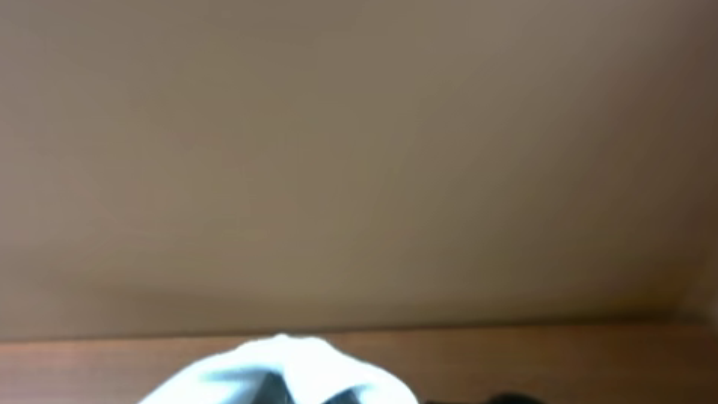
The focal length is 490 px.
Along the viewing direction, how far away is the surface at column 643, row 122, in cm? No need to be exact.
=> 47 cm
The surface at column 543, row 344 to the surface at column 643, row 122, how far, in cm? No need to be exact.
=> 33 cm
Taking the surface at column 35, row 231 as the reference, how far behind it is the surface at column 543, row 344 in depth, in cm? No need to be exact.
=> 10 cm
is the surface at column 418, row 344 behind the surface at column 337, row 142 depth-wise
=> Yes
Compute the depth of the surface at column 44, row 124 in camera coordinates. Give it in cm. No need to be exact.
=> 46 cm
